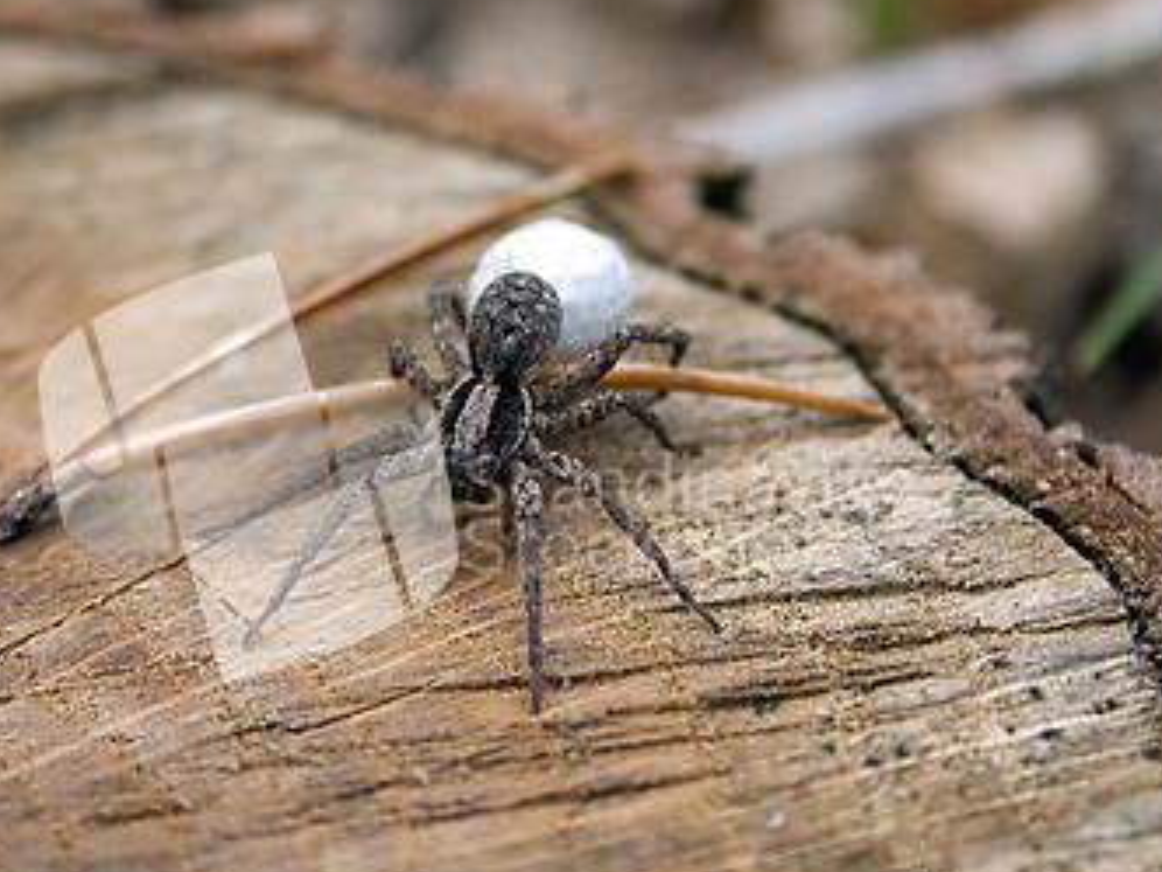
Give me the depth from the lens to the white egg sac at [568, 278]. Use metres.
About 0.129 metres.

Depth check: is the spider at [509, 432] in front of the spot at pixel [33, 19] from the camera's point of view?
Yep.

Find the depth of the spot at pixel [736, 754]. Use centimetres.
About 10.6 centimetres.

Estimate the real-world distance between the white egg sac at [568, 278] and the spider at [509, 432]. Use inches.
About 0.4 inches.

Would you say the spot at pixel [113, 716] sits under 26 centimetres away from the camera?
Yep.

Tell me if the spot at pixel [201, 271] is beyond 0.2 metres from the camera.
Nope.

